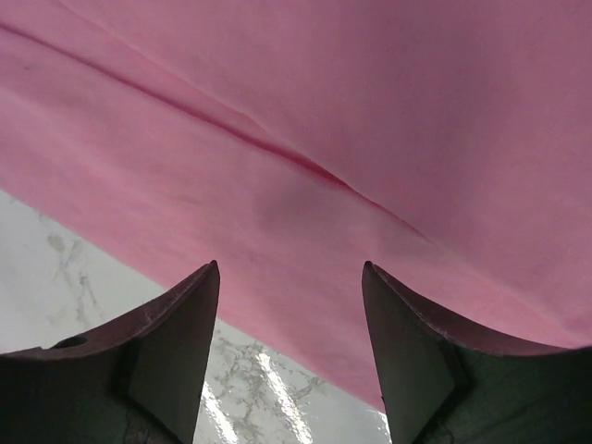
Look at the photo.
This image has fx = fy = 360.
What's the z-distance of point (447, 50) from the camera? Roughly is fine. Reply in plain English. The camera depth at point (447, 50) is 0.13 metres.
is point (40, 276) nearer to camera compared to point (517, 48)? no
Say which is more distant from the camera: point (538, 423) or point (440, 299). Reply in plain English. Seen from the camera, of point (538, 423) and point (440, 299) the further one is point (440, 299).
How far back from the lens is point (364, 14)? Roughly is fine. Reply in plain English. Seen from the camera, point (364, 14) lies at a depth of 0.13 metres.
